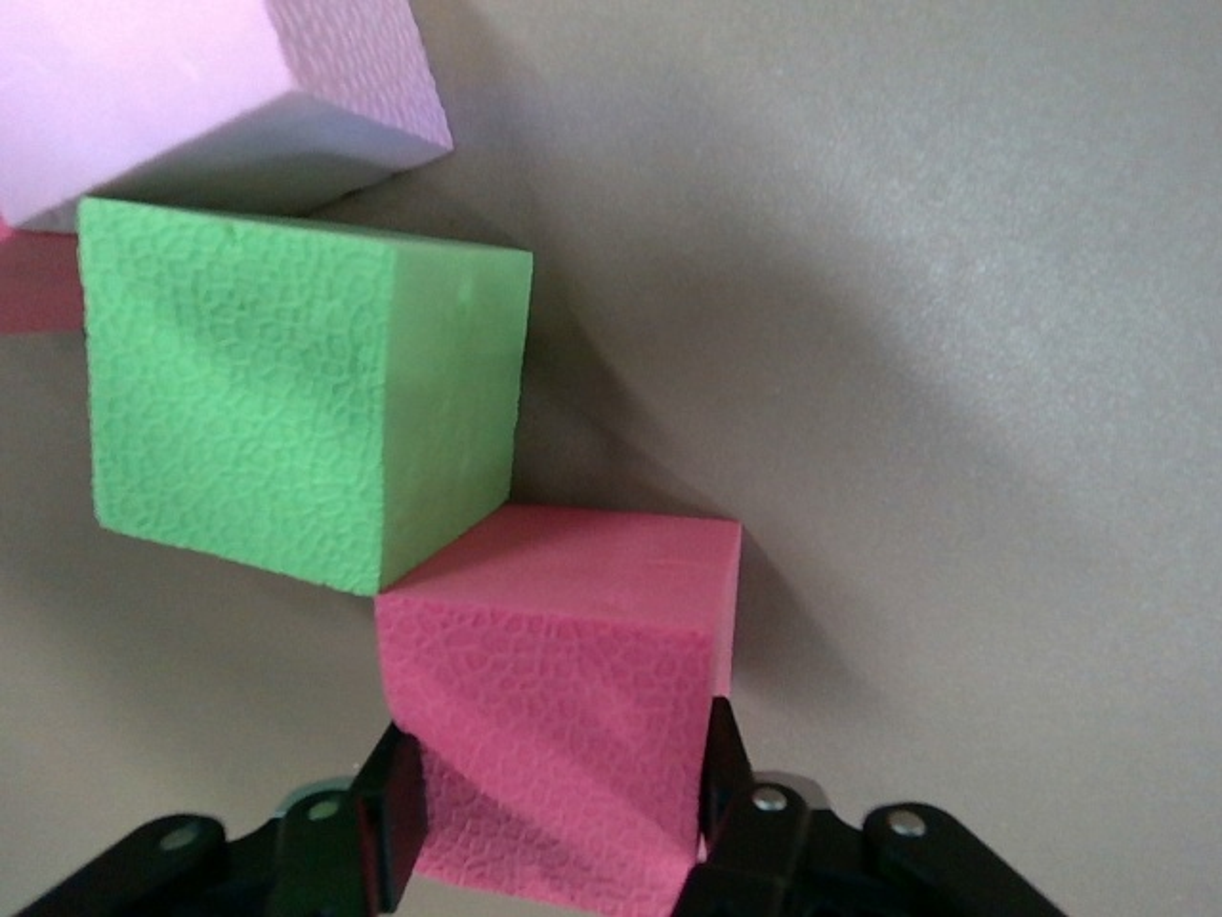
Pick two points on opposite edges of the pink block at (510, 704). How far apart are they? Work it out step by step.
Real size ≈ 5.7 cm
Edge pixels: (386, 695), (706, 720)
Size in pixels = √((706 - 386)² + (720 - 695)²) = 321 px
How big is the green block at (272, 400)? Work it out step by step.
Real size ≈ 8.1 cm
Edge pixels: (90, 381), (514, 426)
Size in pixels = √((514 - 90)² + (426 - 381)²) = 426 px
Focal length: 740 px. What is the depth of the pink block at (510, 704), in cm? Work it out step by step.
Depth = focal length · real size / size in pixels = 740 · 5.7 / 321 = 13.1 cm
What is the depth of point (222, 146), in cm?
12.3
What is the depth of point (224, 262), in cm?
11.7
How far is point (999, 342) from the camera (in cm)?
15.0
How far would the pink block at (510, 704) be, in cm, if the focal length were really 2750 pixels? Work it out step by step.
Depth = focal length · real size / size in pixels = 2750 · 5.7 / 321 = 48.8 cm
